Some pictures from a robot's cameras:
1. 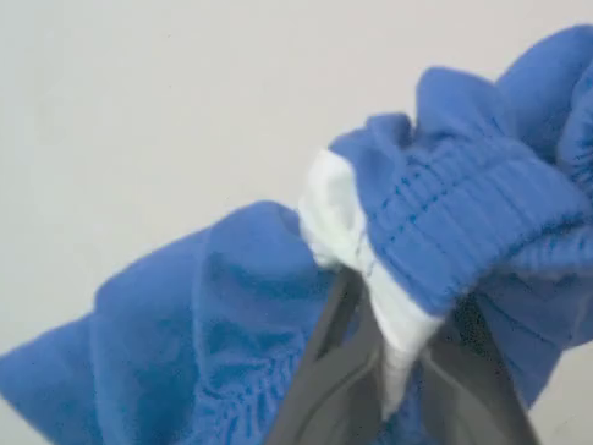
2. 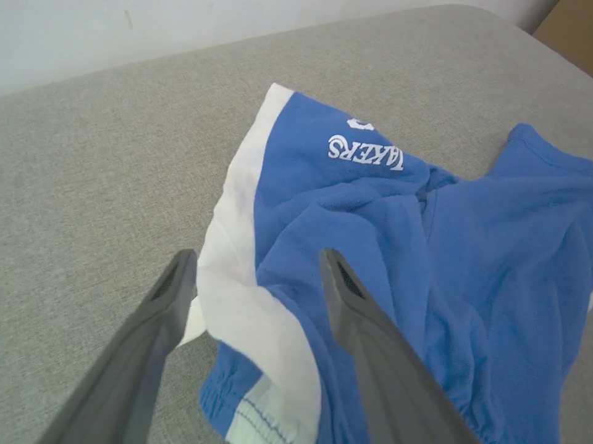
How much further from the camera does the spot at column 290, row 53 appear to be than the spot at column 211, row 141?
About 9.8 cm
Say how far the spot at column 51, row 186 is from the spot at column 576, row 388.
About 37.8 cm
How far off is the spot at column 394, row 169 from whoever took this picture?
About 21.4 cm
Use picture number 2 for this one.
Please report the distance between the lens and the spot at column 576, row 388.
About 19.6 cm
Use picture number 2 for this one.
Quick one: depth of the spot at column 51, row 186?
About 19.5 cm
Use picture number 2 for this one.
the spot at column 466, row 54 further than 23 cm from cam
Yes
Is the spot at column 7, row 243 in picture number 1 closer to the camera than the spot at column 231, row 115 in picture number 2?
No
